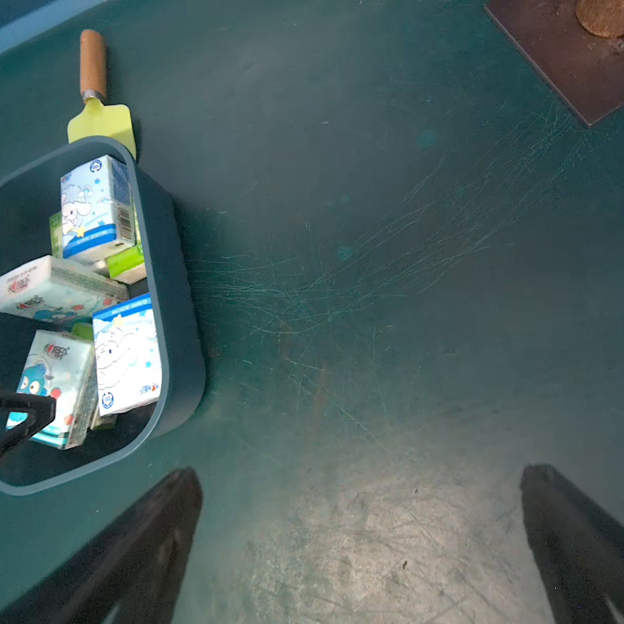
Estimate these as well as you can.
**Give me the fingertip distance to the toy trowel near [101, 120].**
Approximately 446 millimeters

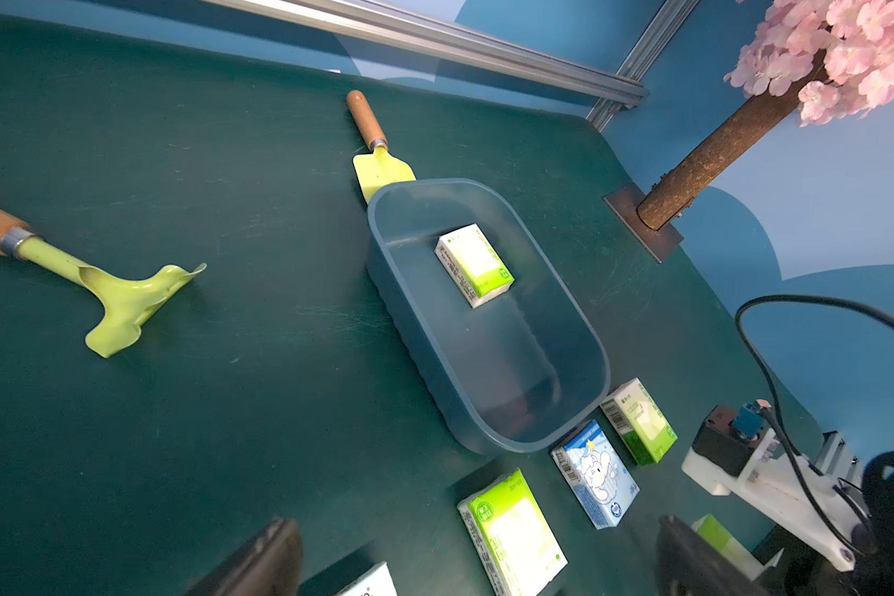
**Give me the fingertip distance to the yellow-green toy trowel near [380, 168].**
Approximately 360 millimeters

